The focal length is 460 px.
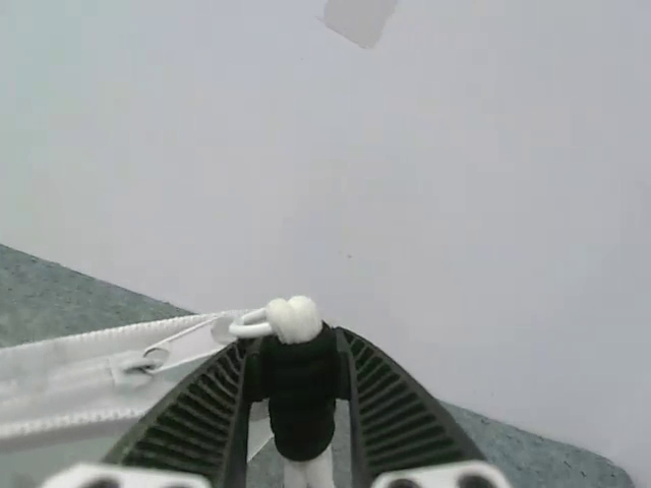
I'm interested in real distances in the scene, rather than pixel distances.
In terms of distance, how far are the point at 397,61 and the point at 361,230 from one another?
16.8 centimetres

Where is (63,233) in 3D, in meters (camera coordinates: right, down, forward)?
(-0.303, -0.013, 0.515)

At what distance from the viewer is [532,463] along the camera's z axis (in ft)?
1.585

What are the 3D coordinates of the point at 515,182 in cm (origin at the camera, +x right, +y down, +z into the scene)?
(16.9, -5.8, 43.1)

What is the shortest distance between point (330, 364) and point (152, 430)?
50mm

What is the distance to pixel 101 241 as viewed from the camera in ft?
1.702

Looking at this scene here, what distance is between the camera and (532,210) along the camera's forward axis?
439 mm

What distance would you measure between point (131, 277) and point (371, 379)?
49.3 centimetres

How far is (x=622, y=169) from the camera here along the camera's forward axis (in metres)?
0.403

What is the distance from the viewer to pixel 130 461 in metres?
0.078

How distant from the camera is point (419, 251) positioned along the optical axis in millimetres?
481

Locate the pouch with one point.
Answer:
(82, 377)

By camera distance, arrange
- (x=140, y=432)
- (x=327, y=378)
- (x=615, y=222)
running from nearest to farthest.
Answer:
1. (x=140, y=432)
2. (x=327, y=378)
3. (x=615, y=222)

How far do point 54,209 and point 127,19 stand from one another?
220mm

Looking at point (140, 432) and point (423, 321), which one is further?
point (423, 321)

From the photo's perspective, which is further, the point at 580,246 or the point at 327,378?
the point at 580,246

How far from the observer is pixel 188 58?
17.22 inches

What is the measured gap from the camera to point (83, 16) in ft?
1.443
